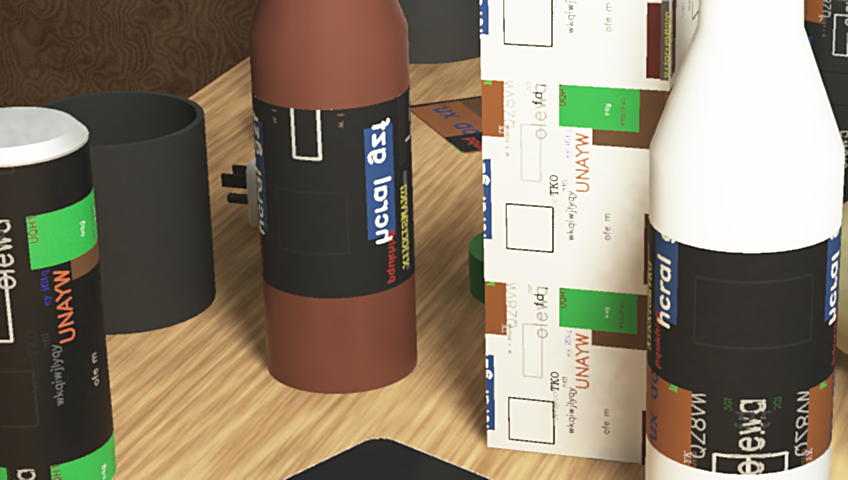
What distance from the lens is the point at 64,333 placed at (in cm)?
73.2

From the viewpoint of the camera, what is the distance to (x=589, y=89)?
73.3 centimetres

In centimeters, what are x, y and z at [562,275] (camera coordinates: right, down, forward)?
(4.8, 1.2, 76.1)

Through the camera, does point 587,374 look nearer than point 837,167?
No

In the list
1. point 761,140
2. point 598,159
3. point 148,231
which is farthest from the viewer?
point 148,231

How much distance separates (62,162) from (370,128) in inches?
5.35

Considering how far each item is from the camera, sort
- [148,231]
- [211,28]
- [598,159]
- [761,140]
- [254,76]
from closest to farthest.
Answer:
[761,140], [598,159], [254,76], [148,231], [211,28]

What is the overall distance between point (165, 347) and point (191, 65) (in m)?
1.316

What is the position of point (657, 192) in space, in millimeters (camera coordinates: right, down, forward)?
(72, -15, 671)

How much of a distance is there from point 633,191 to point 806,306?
95mm

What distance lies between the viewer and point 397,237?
83.0 cm

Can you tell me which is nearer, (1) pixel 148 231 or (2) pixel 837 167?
(2) pixel 837 167

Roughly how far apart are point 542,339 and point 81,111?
268mm

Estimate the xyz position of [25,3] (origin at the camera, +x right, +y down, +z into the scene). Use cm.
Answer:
(-40.6, -24.1, 221.6)

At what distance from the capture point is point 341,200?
0.812 metres

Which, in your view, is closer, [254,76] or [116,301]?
[254,76]

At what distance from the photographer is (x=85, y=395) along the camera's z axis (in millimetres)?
745

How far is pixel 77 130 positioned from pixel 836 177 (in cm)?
25.0

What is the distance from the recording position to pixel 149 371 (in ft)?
2.838

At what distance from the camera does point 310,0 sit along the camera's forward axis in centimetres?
79.1

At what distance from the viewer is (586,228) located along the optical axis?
752mm

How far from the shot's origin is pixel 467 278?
3.110ft

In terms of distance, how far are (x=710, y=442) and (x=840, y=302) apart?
0.520 ft
